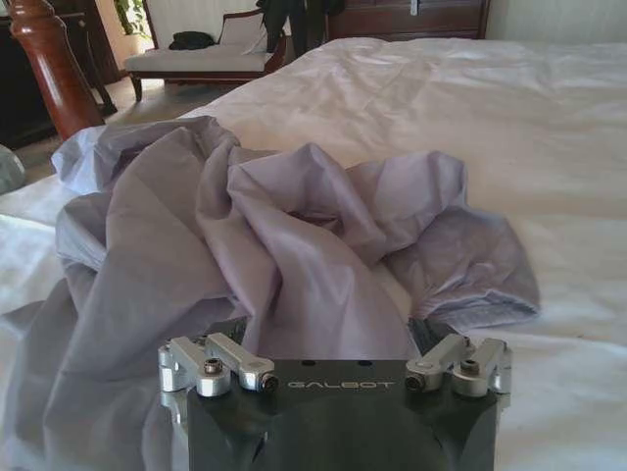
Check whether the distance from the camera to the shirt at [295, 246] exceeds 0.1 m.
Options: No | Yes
Yes
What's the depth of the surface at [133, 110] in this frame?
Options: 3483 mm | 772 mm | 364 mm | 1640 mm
3483 mm
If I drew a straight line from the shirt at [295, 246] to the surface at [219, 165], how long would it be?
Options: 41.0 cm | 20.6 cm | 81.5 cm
20.6 cm
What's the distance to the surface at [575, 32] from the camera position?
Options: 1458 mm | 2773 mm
2773 mm
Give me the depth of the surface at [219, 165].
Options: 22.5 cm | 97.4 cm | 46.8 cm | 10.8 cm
46.8 cm
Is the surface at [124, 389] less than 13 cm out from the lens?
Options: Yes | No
No
